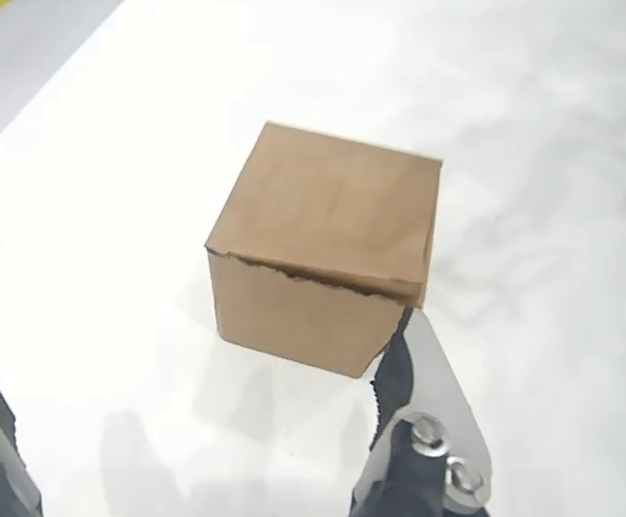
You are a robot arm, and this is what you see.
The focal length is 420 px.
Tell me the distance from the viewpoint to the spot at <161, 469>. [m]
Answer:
It's roughly 0.18 m from the lens.
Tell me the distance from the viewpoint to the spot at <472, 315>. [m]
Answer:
It's roughly 0.26 m from the lens.
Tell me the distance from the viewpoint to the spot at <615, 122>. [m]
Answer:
It's roughly 0.37 m from the lens.
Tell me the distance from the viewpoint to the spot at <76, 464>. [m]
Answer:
It's roughly 0.18 m from the lens.
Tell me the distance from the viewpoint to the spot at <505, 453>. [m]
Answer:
It's roughly 0.22 m from the lens.
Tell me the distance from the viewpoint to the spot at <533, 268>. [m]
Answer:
It's roughly 0.28 m from the lens.
